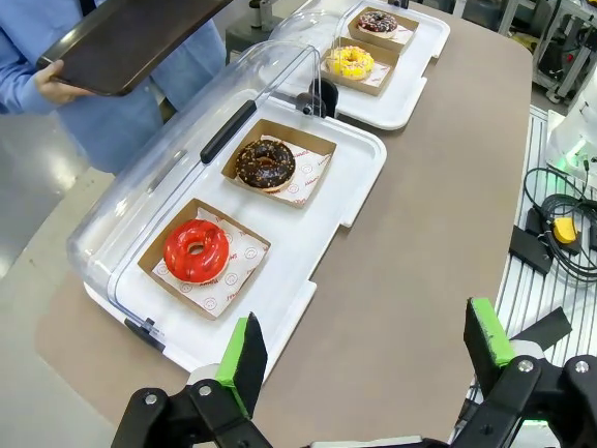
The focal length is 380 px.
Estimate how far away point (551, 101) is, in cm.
213.0
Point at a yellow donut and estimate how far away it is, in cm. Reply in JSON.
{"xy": [349, 62], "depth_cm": 71.8}
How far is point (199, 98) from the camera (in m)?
0.436
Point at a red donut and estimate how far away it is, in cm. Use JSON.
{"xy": [197, 248], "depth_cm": 50.1}
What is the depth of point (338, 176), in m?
0.598
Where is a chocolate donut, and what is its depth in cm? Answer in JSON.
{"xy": [265, 162], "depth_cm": 57.4}
